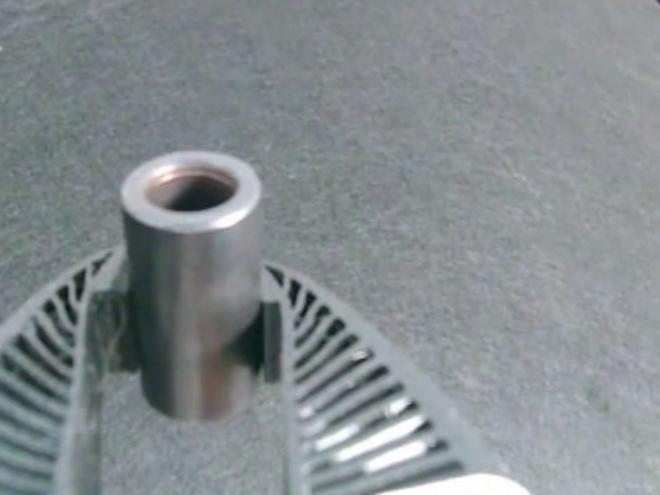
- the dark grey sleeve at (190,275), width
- Roughly 2.0 centimeters.
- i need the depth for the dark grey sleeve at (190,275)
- Close to 11.6 centimeters.
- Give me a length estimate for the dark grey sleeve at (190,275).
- I make the dark grey sleeve at (190,275) about 4.4 centimeters.
